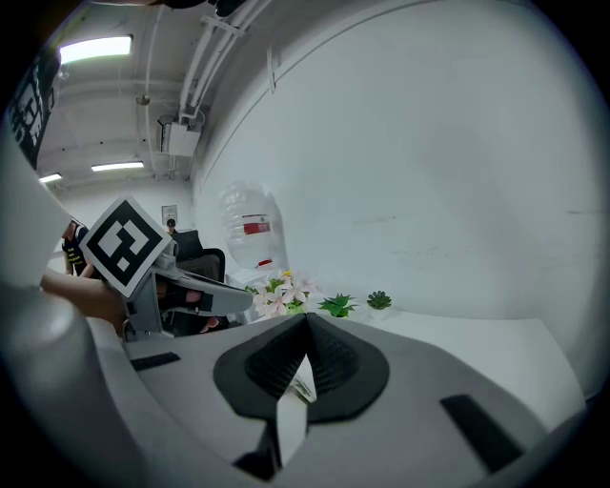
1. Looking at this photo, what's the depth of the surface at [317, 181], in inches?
24.5
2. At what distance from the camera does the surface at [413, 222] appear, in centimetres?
39.3
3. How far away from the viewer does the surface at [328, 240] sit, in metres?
0.627
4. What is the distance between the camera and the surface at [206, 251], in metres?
0.736
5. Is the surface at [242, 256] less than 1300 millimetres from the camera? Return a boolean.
true
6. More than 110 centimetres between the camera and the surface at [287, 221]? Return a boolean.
false
